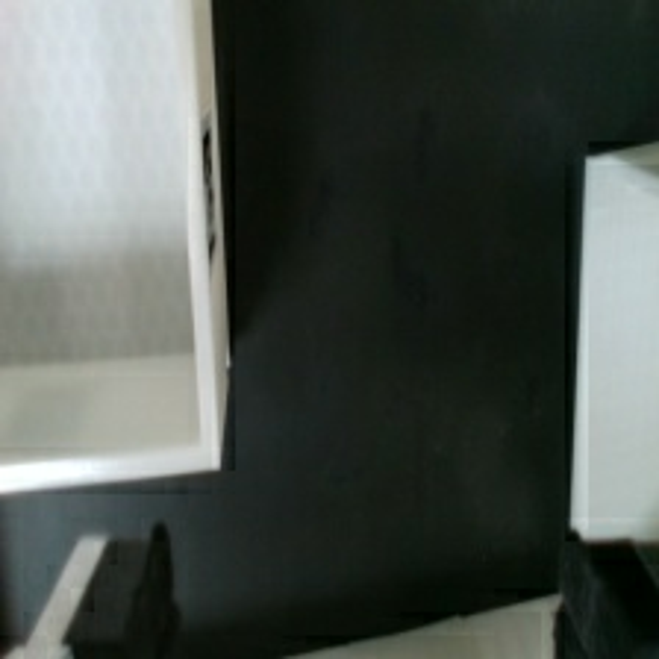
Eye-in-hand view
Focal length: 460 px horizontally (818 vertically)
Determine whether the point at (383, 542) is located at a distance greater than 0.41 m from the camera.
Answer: No
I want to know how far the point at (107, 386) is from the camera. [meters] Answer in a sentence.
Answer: Seen from the camera, the point at (107, 386) lies at a depth of 0.159 m.
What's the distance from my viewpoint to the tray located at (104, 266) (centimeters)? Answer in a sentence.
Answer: The camera sees the tray located at (104, 266) at a depth of 16.4 cm.
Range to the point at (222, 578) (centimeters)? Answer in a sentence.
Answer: The z-distance from the camera to the point at (222, 578) is 19.5 cm.
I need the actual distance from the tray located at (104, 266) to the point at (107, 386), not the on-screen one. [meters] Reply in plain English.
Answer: Straight-line distance, the tray located at (104, 266) to the point at (107, 386): 0.024 m.
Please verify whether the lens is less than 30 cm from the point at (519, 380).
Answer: Yes
